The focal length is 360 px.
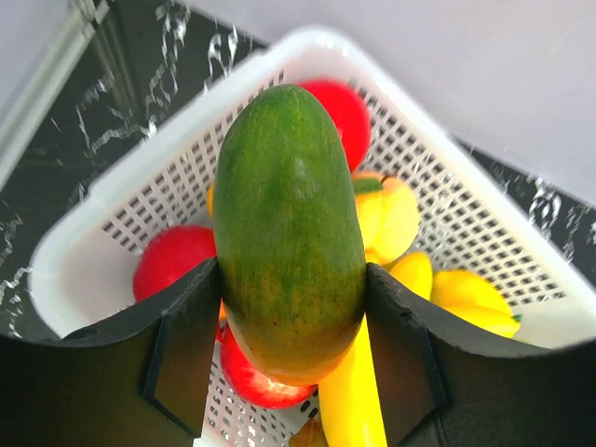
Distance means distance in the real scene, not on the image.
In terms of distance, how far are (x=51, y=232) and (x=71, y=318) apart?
0.154ft

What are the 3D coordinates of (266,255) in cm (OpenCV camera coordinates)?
(-1.0, 0.9, 11.3)

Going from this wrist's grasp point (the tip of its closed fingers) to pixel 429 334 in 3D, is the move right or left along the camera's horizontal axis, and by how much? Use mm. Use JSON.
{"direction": "right", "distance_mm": 29}

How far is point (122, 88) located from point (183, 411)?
1.010ft

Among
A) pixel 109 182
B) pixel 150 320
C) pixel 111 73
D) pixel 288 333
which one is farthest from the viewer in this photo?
pixel 111 73

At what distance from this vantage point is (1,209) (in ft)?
0.910

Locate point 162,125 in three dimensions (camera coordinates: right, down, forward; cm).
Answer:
(-12.2, -9.1, 32.2)

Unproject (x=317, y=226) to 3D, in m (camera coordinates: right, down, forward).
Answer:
(0.005, 0.000, 0.112)

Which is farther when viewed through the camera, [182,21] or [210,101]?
[182,21]

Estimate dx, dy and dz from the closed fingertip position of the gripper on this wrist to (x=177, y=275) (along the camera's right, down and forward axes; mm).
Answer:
(-78, 12, 87)

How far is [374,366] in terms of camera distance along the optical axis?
11.8cm

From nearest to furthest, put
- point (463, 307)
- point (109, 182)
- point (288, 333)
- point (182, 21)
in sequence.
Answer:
point (288, 333), point (109, 182), point (463, 307), point (182, 21)

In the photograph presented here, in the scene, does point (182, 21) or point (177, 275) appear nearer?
point (177, 275)

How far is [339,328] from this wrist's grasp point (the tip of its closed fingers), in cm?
3.5

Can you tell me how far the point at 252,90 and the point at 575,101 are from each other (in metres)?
0.285

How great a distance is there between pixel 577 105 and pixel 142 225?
1.229ft

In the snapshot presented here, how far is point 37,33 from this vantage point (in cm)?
30.8

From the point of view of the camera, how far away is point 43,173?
290 mm

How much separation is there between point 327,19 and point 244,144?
26.3cm

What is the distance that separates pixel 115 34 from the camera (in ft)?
1.075

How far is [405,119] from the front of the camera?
0.266m

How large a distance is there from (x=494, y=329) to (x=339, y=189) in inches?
7.92

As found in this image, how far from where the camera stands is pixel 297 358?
12.2 centimetres

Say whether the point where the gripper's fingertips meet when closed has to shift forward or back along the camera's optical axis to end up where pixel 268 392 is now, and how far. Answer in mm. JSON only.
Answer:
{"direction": "forward", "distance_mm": 82}

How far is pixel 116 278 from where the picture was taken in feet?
0.740

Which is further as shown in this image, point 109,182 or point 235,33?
point 235,33

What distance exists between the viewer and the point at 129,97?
319 mm
